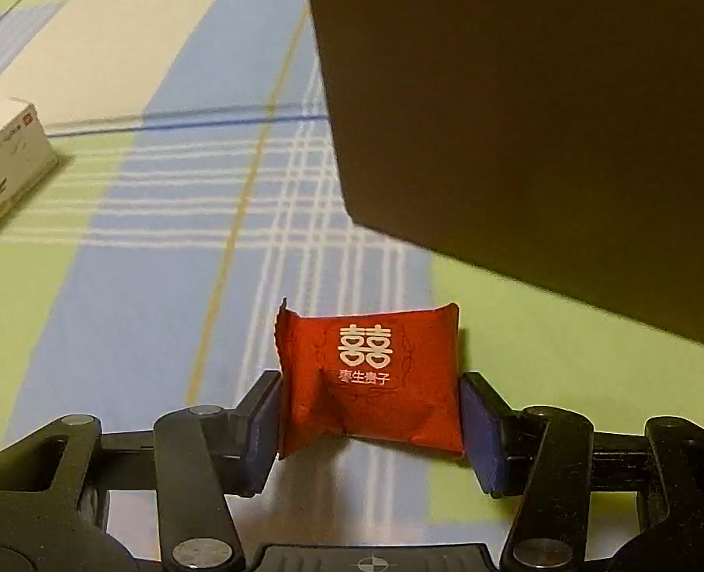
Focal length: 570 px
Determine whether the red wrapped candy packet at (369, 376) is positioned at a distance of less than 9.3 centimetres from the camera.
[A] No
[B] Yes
A
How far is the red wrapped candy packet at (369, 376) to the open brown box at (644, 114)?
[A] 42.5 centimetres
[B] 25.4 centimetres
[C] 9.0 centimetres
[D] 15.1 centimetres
C
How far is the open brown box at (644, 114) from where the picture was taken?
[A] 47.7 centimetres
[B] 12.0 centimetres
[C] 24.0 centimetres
B
